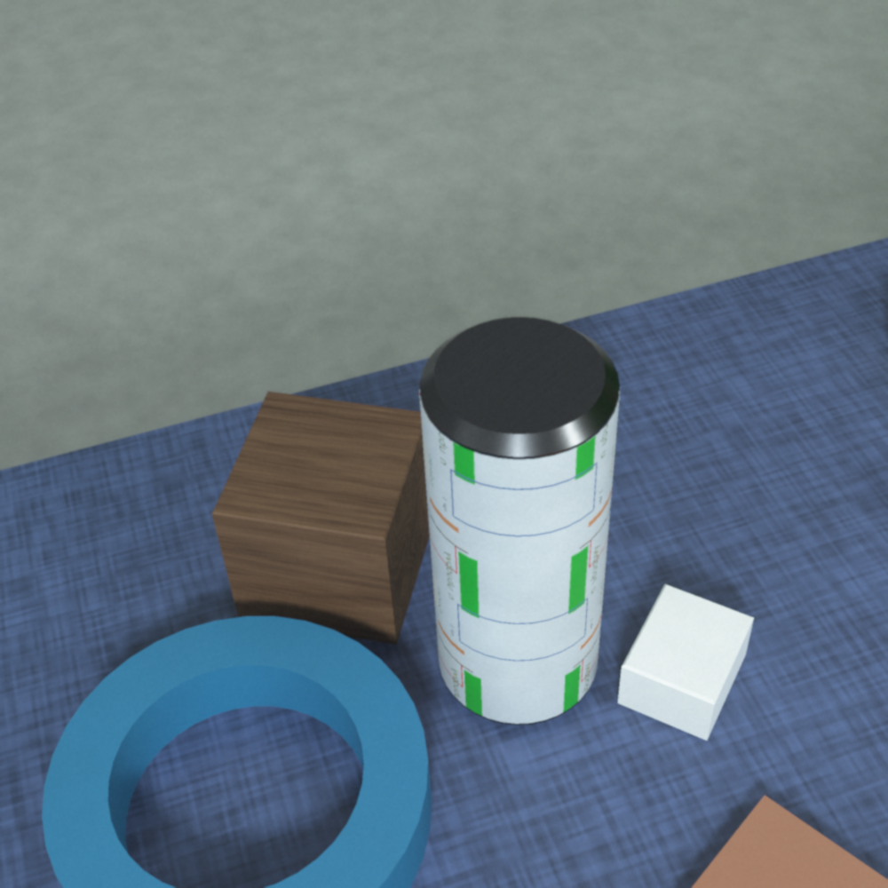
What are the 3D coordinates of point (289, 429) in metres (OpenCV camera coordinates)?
(-0.052, -0.005, 0.439)

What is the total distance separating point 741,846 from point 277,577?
6.62 inches

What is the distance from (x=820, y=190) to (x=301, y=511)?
1914mm

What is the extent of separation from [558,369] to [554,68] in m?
2.221

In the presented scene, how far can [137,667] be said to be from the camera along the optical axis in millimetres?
415

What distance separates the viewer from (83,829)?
376 mm

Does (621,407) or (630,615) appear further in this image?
(621,407)

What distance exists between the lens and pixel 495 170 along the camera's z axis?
87.64 inches

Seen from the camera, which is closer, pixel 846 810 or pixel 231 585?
pixel 846 810

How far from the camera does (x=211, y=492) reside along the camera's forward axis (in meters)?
0.498

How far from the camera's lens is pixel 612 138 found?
7.484ft

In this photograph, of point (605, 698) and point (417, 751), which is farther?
point (605, 698)

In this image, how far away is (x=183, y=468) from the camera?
507 millimetres

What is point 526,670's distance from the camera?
39.5 centimetres

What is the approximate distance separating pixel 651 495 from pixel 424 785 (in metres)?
0.158

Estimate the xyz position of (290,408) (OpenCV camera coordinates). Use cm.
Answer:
(-5.2, -1.2, 44.6)

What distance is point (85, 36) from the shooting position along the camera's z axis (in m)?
2.599
